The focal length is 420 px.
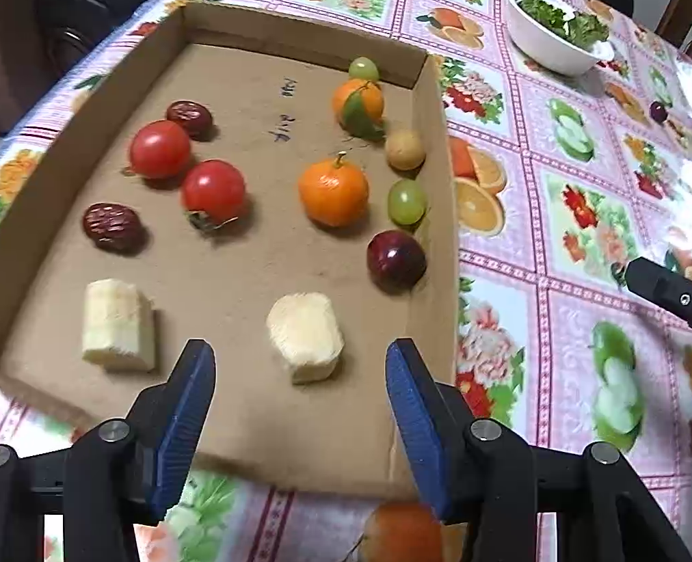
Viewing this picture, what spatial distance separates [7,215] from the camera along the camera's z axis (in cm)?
14.8

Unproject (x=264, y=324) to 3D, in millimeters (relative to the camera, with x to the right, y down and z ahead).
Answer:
(-37, 20, 188)

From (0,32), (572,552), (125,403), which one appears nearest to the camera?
(572,552)

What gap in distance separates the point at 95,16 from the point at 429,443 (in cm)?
133.1

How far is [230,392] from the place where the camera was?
6.68 inches

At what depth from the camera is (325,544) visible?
0.147 meters

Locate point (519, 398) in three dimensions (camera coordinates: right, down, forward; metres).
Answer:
(0.091, 0.062, 0.201)

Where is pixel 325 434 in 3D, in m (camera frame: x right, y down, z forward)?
(-0.007, 0.065, 0.170)

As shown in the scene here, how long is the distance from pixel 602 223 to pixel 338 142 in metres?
0.214

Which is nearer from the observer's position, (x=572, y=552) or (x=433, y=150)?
(x=572, y=552)

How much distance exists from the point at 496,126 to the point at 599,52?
0.222 m

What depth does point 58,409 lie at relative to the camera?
125 mm

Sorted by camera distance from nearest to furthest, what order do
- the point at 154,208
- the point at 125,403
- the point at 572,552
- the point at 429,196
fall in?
1. the point at 572,552
2. the point at 125,403
3. the point at 154,208
4. the point at 429,196

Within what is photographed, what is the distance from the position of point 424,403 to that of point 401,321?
0.372 feet

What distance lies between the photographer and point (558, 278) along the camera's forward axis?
0.248m

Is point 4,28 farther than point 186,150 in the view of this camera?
Yes

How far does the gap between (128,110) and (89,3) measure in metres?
1.071

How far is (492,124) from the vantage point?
31.5cm

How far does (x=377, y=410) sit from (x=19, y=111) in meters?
1.467

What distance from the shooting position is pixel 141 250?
0.192 meters

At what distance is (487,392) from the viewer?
7.85 inches

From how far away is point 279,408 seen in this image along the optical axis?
0.171 m

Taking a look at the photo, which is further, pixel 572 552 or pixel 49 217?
pixel 49 217
